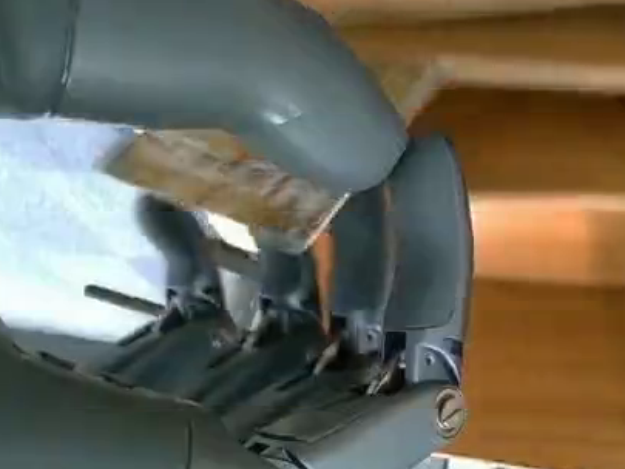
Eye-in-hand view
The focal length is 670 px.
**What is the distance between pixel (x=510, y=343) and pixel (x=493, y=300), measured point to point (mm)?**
20 mm

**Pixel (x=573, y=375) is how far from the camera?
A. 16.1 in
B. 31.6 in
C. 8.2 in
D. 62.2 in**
C. 8.2 in

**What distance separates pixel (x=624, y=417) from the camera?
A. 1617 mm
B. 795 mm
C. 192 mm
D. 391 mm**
C. 192 mm

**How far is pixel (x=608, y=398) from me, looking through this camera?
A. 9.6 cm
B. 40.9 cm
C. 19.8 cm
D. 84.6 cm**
C. 19.8 cm

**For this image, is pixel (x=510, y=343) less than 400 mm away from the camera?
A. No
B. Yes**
B. Yes

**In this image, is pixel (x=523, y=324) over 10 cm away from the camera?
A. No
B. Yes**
B. Yes

